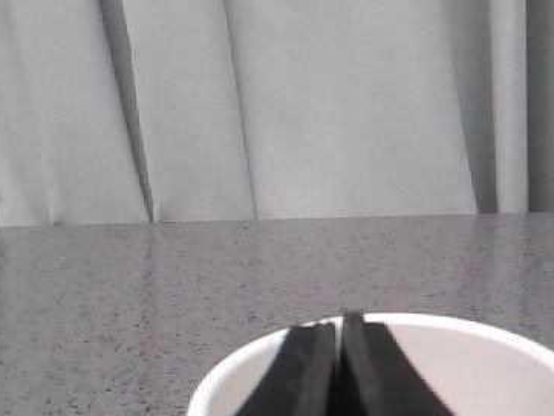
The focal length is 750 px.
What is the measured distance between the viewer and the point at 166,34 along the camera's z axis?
603 mm

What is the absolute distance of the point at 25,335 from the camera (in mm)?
444

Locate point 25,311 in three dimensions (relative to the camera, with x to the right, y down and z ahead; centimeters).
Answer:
(-15.5, 6.4, 48.1)

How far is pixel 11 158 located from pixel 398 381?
0.620 metres

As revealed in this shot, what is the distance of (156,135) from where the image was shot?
630mm

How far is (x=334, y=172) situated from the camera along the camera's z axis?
637 mm

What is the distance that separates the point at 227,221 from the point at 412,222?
0.159 m

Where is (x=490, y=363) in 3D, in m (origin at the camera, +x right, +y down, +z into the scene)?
(0.060, 0.044, 0.209)

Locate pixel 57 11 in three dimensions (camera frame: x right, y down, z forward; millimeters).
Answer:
(-173, -156, 612)

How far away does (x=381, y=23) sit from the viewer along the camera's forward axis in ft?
1.942

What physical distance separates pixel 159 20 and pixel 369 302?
0.291 meters

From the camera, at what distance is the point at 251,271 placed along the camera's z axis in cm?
52.0

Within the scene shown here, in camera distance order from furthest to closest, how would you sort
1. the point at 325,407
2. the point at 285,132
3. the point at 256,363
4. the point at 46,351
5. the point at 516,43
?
the point at 285,132 → the point at 516,43 → the point at 46,351 → the point at 256,363 → the point at 325,407

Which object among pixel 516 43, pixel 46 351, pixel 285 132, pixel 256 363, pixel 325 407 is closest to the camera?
pixel 325 407

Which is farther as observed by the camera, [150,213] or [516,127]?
[150,213]

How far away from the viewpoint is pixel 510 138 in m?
0.617

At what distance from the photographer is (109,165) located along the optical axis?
64.6cm

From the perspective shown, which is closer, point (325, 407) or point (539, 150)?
point (325, 407)

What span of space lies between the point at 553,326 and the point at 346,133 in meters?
0.271

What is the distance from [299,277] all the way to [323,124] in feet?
0.565

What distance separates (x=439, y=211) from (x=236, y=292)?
0.742ft

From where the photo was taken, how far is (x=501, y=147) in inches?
24.49

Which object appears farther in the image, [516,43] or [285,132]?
[285,132]
